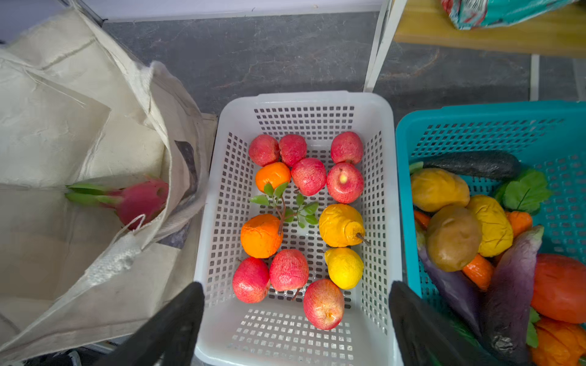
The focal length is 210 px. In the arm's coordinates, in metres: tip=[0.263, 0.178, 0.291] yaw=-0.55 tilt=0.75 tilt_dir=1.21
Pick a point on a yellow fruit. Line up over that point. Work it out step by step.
Yellow fruit: at (345, 263)
Where the gripper would land: (321, 252)
Gap right in the picture ≈ 0.035 m
Gap up in the picture ≈ -0.011 m
Picture right, in the arm's axes = (cos(yaw), sin(yaw)) = (cos(-0.55), sin(-0.55)) = (0.853, -0.523)
Picture up, in the arm's axes = (-sin(yaw), cos(yaw)) = (0.523, 0.853)
Move = gap right × picture right + gap up × picture up = 0.035 × (0.853, -0.523) + (-0.011) × (0.523, 0.853) = (0.024, -0.028) m
Goal = tip + move = (0.263, 0.178) + (0.024, -0.028) = (0.287, 0.150) m
Distance to move = √(0.024² + (-0.028)²) = 0.037 m
Lined up before moving (within 0.02 m)? 0.037 ≥ 0.02, so no
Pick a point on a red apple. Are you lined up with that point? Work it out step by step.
Red apple: at (324, 298)
Where the gripper would land: (321, 252)
Gap right in the picture ≈ 0.005 m
Gap up in the picture ≈ -0.053 m
Picture right, in the arm's axes = (cos(yaw), sin(yaw)) = (cos(-0.55), sin(-0.55)) = (0.853, -0.523)
Picture up, in the arm's axes = (-sin(yaw), cos(yaw)) = (0.523, 0.853)
Move = gap right × picture right + gap up × picture up = 0.005 × (0.853, -0.523) + (-0.053) × (0.523, 0.853) = (-0.023, -0.048) m
Goal = tip + move = (0.263, 0.178) + (-0.023, -0.048) = (0.240, 0.130) m
Distance to move = √((-0.023)² + (-0.048)²) = 0.053 m
Lined up (within 0.02 m)? 0.053 ≥ 0.02, so no
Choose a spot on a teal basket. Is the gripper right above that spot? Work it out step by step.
Teal basket: at (538, 130)
Where the gripper would land: (321, 252)
Gap right in the picture ≈ 0.308 m
Gap up in the picture ≈ 0.155 m
Picture right, in the arm's axes = (cos(yaw), sin(yaw)) = (cos(-0.55), sin(-0.55)) = (0.853, -0.523)
Picture up, in the arm's axes = (-sin(yaw), cos(yaw)) = (0.523, 0.853)
Move = gap right × picture right + gap up × picture up = 0.308 × (0.853, -0.523) + 0.155 × (0.523, 0.853) = (0.344, -0.029) m
Goal = tip + move = (0.263, 0.178) + (0.344, -0.029) = (0.607, 0.149) m
Distance to move = √(0.344² + (-0.029)²) = 0.345 m
Lined up (within 0.02 m)? 0.345 ≥ 0.02, so no
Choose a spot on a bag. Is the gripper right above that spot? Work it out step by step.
Bag: at (102, 121)
Where the gripper would land: (321, 252)
Gap right in the picture ≈ -0.356 m
Gap up in the picture ≈ 0.204 m
Picture right, in the arm's axes = (cos(yaw), sin(yaw)) = (cos(-0.55), sin(-0.55)) = (0.853, -0.523)
Picture up, in the arm's axes = (-sin(yaw), cos(yaw)) = (0.523, 0.853)
Move = gap right × picture right + gap up × picture up = -0.356 × (0.853, -0.523) + 0.204 × (0.523, 0.853) = (-0.197, 0.360) m
Goal = tip + move = (0.263, 0.178) + (-0.197, 0.360) = (0.066, 0.538) m
Distance to move = √((-0.197)² + 0.360²) = 0.410 m
Lined up (within 0.02 m)? 0.410 ≥ 0.02, so no
